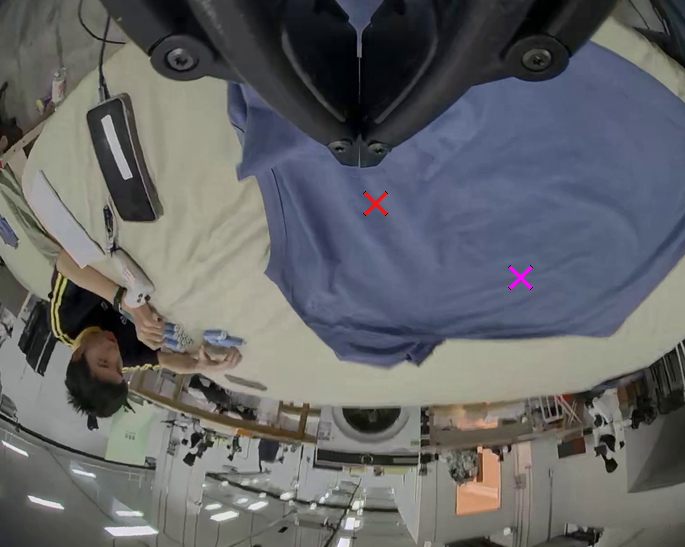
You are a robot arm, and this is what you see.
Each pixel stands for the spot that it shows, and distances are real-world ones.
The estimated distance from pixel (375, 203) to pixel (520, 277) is 0.22 meters.
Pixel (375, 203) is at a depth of 0.23 meters.
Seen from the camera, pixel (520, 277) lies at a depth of 0.29 meters.
